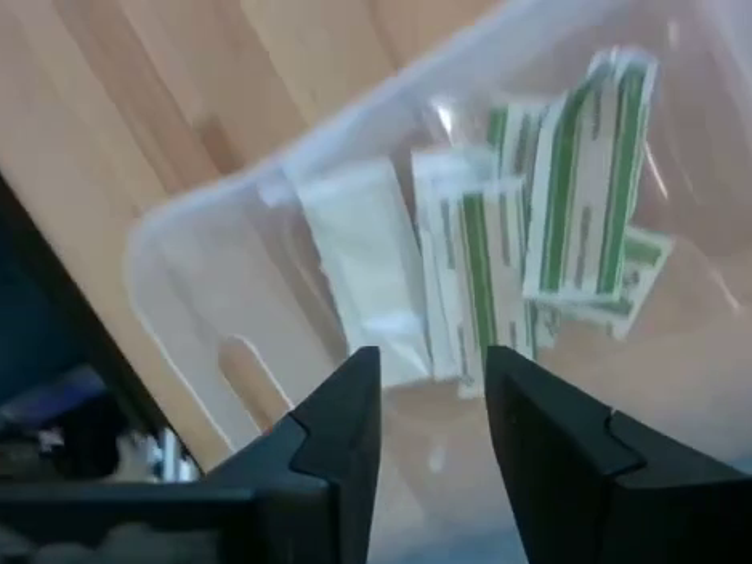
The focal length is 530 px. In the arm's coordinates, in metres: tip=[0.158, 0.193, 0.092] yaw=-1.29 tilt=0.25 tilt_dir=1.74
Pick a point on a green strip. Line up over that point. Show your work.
Green strip: pixel (473, 221)
Where the gripper would land: (484, 259)
Error right in the image ~ -0.004 m
Error up in the image ~ 0.014 m
Image right, in the arm's axes = (cos(yaw), sin(yaw)) = (cos(-1.29), sin(-1.29)) = (0.277, -0.961)
Image up, in the arm's axes = (-sin(yaw), cos(yaw)) = (0.961, 0.277)
Move = error right * image right + error up * image up = -0.004 * (0.277, -0.961) + 0.014 * (0.961, 0.277) = (0.012, 0.008) m
Goal = tip + move = (0.158, 0.193) + (0.012, 0.008) = (0.170, 0.201) m
Distance to move = sqrt(0.012**2 + 0.008**2) = 0.014 m
Lined up before the move (within 0.02 m)? 0.014 < 0.02, so yes
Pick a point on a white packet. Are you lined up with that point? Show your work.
White packet: pixel (356, 215)
Where the gripper would land: (484, 259)
Error right in the image ~ -0.050 m
Error up in the image ~ 0.012 m
Image right, in the arm's axes = (cos(yaw), sin(yaw)) = (cos(-1.29), sin(-1.29)) = (0.277, -0.961)
Image up, in the arm's axes = (-sin(yaw), cos(yaw)) = (0.961, 0.277)
Move = error right * image right + error up * image up = -0.050 * (0.277, -0.961) + 0.012 * (0.961, 0.277) = (-0.002, 0.051) m
Goal = tip + move = (0.158, 0.193) + (-0.002, 0.051) = (0.156, 0.244) m
Distance to move = sqrt((-0.002)**2 + 0.051**2) = 0.051 m
Lined up (within 0.02 m)? 0.051 >= 0.02, so no
